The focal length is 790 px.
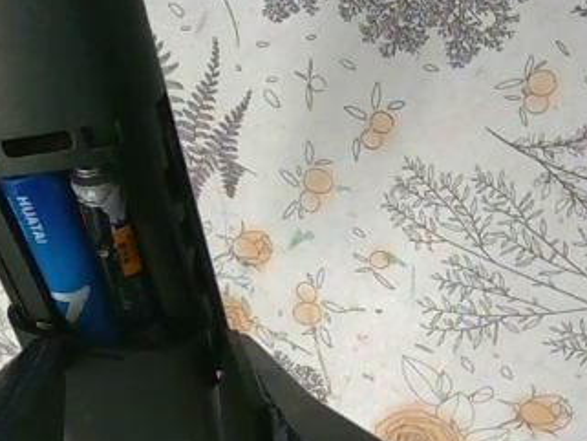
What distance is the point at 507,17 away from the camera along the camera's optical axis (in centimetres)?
32.2

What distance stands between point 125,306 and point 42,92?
0.044m

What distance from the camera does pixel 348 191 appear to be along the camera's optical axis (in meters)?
0.353

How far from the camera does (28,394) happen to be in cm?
10.4

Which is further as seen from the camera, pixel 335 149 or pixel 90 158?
pixel 335 149

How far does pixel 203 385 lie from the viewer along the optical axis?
0.146 meters

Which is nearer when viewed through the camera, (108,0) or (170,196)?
(108,0)

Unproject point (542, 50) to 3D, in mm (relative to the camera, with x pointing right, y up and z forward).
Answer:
(91, 64, 321)

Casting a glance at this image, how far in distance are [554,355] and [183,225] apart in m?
0.251

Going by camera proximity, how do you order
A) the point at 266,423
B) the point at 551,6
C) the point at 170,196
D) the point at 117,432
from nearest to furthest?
the point at 266,423 < the point at 170,196 < the point at 117,432 < the point at 551,6

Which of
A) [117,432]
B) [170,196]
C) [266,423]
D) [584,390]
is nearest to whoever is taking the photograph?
[266,423]

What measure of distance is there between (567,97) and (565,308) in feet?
0.271

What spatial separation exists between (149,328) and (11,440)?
51mm

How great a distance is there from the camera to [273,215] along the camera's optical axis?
1.195ft

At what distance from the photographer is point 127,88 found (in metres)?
0.111

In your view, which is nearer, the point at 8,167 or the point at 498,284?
the point at 8,167

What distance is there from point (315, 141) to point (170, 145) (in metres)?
0.233

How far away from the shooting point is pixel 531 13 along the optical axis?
32.0cm

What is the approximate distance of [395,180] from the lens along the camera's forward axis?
34.6cm

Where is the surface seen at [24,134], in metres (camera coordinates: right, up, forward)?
(-0.039, 0.013, 0.112)

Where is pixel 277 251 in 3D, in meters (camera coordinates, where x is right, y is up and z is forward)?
(-0.009, -0.014, 0.367)

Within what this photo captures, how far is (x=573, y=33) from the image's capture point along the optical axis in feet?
1.042

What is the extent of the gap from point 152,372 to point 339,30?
0.230 meters
